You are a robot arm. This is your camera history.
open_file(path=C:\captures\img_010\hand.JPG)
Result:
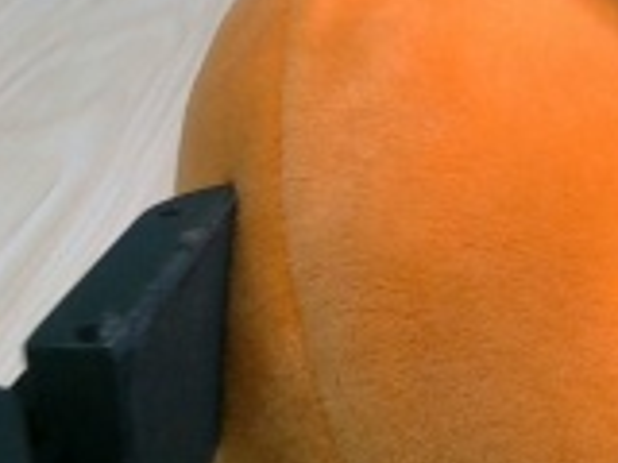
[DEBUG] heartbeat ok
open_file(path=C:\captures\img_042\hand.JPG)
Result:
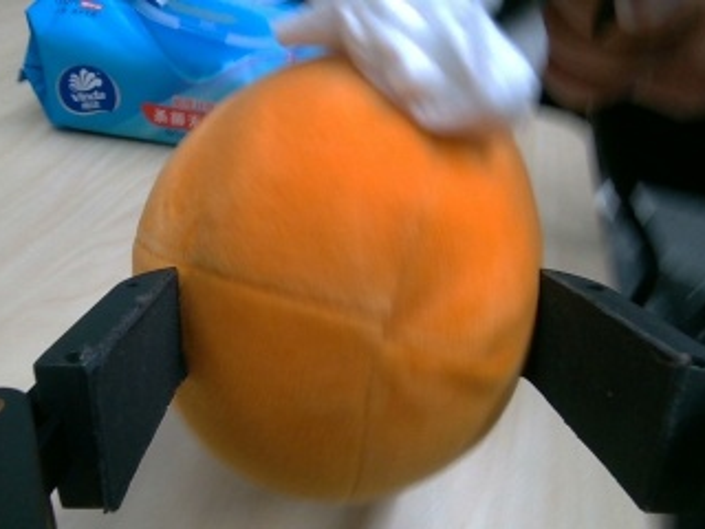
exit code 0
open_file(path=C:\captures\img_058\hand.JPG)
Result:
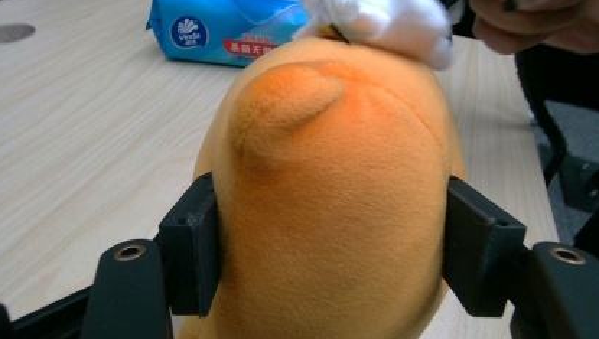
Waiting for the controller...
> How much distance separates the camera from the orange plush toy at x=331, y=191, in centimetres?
Approximately 6.8 centimetres.
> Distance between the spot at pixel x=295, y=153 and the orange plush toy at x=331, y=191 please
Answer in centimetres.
It comes to 1.1 centimetres.
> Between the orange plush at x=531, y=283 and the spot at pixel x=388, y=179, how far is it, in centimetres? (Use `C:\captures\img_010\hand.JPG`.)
roughly 1.6 centimetres
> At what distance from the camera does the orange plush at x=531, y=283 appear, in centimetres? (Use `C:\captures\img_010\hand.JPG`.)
About 7.3 centimetres from the camera.
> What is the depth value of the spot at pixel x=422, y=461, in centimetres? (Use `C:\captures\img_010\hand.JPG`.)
Depth: 7.3 centimetres.
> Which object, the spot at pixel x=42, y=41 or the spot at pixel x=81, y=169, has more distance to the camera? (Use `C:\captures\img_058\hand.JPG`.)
The spot at pixel x=42, y=41 is farther.
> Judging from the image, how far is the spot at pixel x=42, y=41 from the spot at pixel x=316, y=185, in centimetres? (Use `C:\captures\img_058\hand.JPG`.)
roughly 38.4 centimetres
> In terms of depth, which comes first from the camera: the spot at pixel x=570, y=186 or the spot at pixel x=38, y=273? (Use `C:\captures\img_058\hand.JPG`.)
I'd say the spot at pixel x=38, y=273.
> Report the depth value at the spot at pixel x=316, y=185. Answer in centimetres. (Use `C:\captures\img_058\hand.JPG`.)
The depth is 6.8 centimetres.
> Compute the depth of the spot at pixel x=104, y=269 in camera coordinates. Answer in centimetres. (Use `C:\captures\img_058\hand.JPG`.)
That's 5.9 centimetres.
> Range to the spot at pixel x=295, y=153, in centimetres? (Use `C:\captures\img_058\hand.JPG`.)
Depth: 6.8 centimetres.
